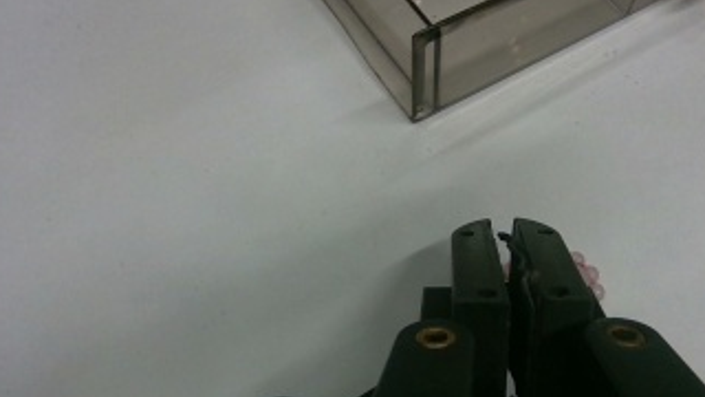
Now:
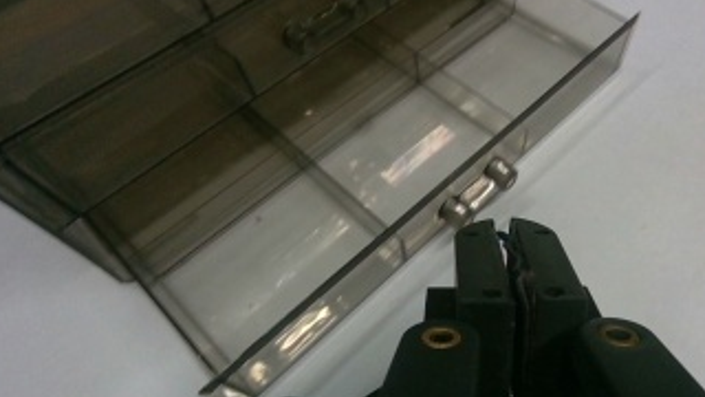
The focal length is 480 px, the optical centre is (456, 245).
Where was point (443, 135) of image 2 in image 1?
out of view
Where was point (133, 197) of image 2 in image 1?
out of view
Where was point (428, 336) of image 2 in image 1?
on the gripper
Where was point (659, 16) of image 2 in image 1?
out of view
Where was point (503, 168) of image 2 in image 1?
out of view
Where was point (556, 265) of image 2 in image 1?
on the gripper
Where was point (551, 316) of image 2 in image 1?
on the gripper
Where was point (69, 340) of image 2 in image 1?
[207, 14]
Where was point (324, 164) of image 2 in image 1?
out of view
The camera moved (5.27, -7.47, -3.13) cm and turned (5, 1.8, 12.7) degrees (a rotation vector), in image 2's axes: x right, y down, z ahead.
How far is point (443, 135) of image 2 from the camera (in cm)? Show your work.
Same point in image 1: out of view, so can't triangulate
Depth ≈ 22.1 cm
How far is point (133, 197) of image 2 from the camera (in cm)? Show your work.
Same point in image 1: out of view, so can't triangulate
Depth ≈ 20.6 cm
